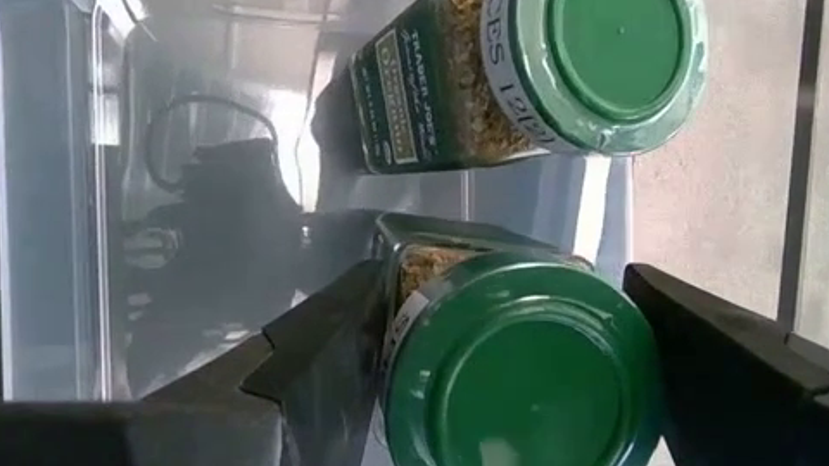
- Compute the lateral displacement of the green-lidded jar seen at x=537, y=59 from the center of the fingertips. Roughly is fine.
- 2 mm right
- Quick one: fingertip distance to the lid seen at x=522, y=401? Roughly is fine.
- around 32 mm
